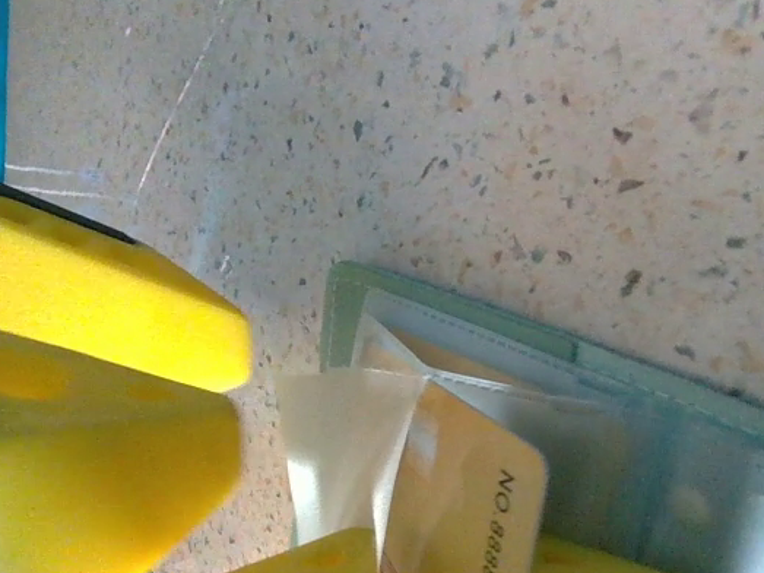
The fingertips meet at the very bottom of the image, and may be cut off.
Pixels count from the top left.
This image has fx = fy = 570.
Calculate the gripper-frame translation, excluding approach, that aligns the gripper with the tan credit card. Measure in millimetres. No need to be exact. Say it as you would aloud.
Answer: four millimetres to the right, sixteen millimetres up
distance left right from fingers to the grey-green folding card holder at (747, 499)? Measure in millimetres. No need to be exact. Say it as you would aloud.
Answer: forty millimetres to the right
